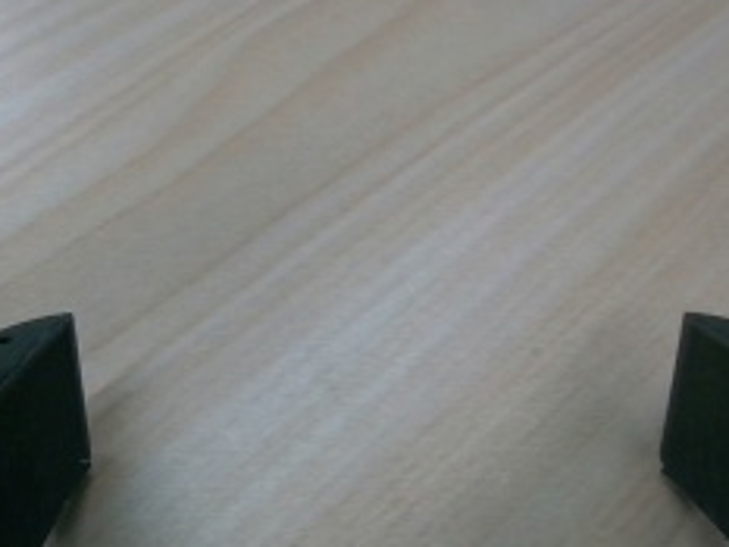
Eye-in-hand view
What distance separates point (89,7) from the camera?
approximately 0.149 meters

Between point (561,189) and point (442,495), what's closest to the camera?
point (442,495)

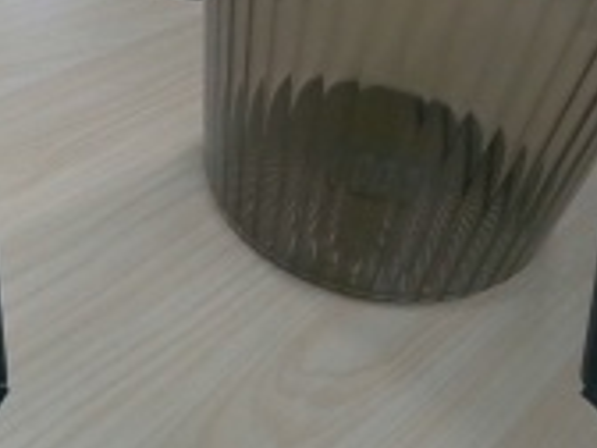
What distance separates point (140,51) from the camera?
approximately 0.443 meters

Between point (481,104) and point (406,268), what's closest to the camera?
point (481,104)

